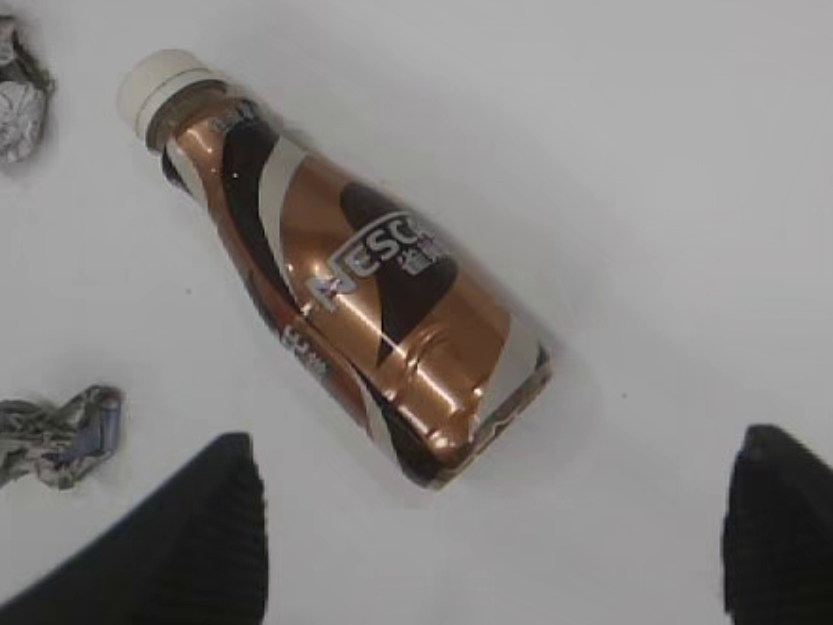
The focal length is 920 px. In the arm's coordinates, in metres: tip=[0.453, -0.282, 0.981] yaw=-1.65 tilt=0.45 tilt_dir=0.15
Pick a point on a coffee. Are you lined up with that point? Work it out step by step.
Coffee: at (354, 289)
Going straight down, the gripper lands at: (538, 354)
Error right in the image ≈ -0.053 m
Error up in the image ≈ 0.020 m
Image right, in the arm's axes = (cos(yaw), sin(yaw)) = (cos(-1.65), sin(-1.65)) = (-0.079, -0.997)
Image up, in the arm's axes = (-sin(yaw), cos(yaw)) = (0.997, -0.079)
Move = error right × image right + error up × image up = -0.053 × (-0.079, -0.997) + 0.020 × (0.997, -0.079) = (0.024, 0.051) m
Target = tip + move = (0.453, -0.282) + (0.024, 0.051) = (0.477, -0.231) m
Distance to move = √(0.024² + 0.051²) = 0.056 m
Lined up (within 0.02 m)? 0.056 ≥ 0.02, so no
